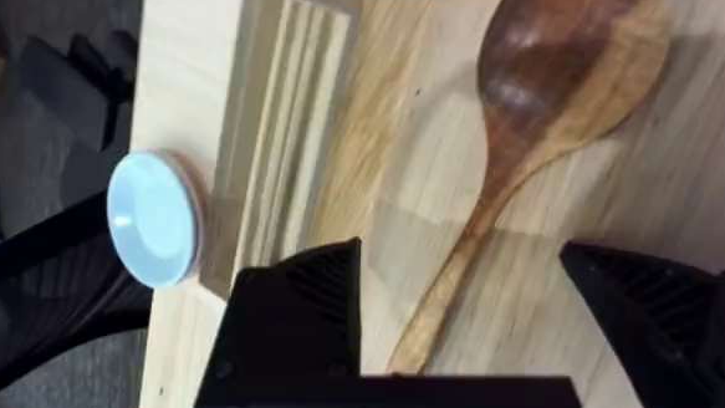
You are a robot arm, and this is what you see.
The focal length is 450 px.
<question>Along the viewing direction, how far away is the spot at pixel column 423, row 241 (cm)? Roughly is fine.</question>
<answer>24 cm</answer>
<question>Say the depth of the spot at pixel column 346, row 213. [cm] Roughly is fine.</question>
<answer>27 cm</answer>
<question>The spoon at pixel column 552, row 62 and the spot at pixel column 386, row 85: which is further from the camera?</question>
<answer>the spot at pixel column 386, row 85</answer>
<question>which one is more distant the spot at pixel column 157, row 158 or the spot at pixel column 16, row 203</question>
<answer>the spot at pixel column 16, row 203</answer>
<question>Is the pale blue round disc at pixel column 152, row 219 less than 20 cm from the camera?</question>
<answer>no</answer>
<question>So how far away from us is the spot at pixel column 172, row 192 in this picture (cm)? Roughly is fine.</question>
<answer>25 cm</answer>
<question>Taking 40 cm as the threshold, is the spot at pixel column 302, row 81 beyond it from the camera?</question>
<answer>no</answer>
